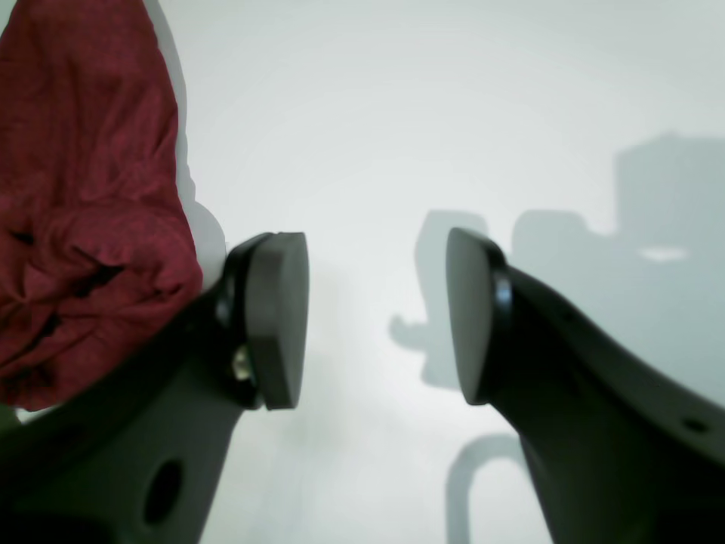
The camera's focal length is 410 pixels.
Q: Which is at less depth: the spot at pixel <368, 101> or the spot at pixel <575, 216>? Format: JSON
A: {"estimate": "spot at pixel <575, 216>"}
Q: What's the camera's distance to the spot at pixel <642, 38>? Report lengths in centimeters. Format: JSON
A: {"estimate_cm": 22.4}
Q: Which has more distance from the camera: the spot at pixel <253, 61> or the spot at pixel <450, 187>? Format: JSON
A: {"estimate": "spot at pixel <253, 61>"}
Q: I want to know how far the spot at pixel <285, 82> is from the spot at pixel <450, 187>. Report lengths in centimeters. Format: JSON
A: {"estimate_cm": 13.7}
Q: Estimate the camera's range to the spot at pixel <285, 82>. Report lengths in centimeters. Format: JSON
A: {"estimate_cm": 28.6}
